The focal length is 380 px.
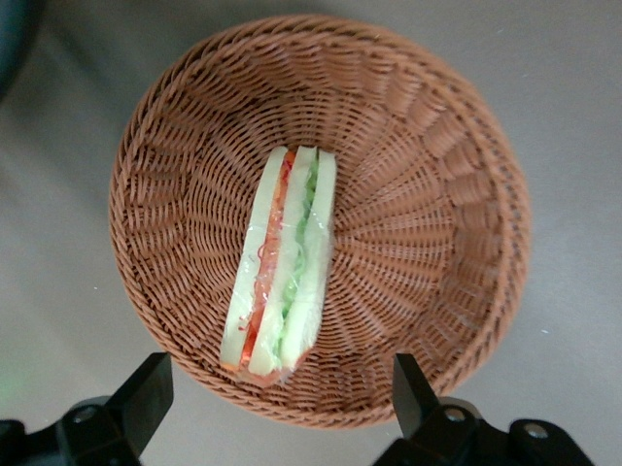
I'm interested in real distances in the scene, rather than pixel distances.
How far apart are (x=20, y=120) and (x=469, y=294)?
1.327 feet

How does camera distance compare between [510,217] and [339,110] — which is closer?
[510,217]

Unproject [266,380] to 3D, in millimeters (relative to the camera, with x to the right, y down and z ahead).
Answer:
(-26, 78, 207)

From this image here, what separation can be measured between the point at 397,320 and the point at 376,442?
0.139 m

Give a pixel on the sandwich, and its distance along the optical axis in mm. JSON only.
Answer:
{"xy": [283, 262], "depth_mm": 230}

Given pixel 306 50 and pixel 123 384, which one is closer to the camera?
pixel 123 384

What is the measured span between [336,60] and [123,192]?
0.177m

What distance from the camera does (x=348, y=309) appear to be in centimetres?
30.9

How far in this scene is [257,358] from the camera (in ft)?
0.680

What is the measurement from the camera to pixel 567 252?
0.896 feet

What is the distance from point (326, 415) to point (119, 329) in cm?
23.3

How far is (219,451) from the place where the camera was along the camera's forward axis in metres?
0.405

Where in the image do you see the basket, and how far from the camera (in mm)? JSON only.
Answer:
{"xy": [442, 155], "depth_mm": 252}

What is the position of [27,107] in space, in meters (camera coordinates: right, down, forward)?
(-0.252, -0.115, 0.330)

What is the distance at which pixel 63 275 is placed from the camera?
1.241 ft

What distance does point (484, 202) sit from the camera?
0.778 feet

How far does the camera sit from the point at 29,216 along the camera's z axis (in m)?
0.365

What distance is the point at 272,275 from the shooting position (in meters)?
0.226

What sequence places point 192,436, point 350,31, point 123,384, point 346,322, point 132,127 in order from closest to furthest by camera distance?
point 123,384
point 350,31
point 132,127
point 346,322
point 192,436
